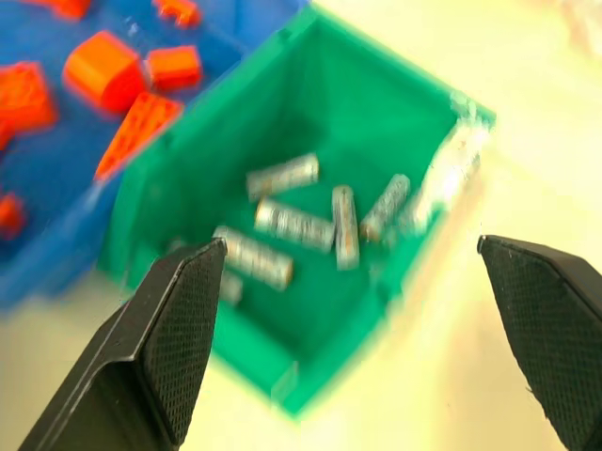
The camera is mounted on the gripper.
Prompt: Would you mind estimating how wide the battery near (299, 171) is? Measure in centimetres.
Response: 1.8 cm

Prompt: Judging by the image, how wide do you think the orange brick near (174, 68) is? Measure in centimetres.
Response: 3.5 cm

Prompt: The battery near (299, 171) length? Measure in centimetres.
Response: 4.8 cm

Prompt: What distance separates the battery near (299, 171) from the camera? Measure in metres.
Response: 0.241 m

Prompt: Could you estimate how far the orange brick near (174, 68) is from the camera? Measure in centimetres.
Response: 24.4 cm

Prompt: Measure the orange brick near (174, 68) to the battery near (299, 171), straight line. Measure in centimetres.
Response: 10.8 cm

